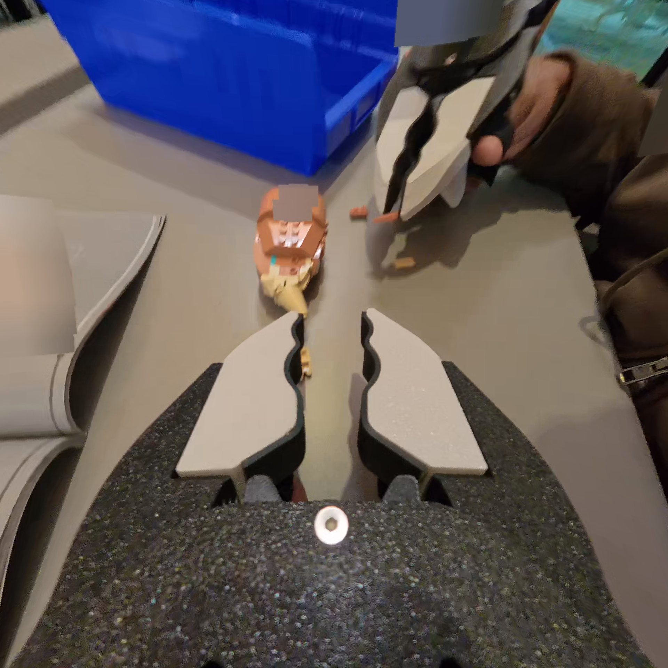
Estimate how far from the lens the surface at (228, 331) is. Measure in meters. 0.189
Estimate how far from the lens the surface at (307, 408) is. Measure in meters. 0.168
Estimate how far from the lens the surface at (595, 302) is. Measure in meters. 0.232
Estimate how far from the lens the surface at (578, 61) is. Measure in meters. 0.226
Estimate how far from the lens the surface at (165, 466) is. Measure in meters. 0.063
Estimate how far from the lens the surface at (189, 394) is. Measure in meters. 0.082
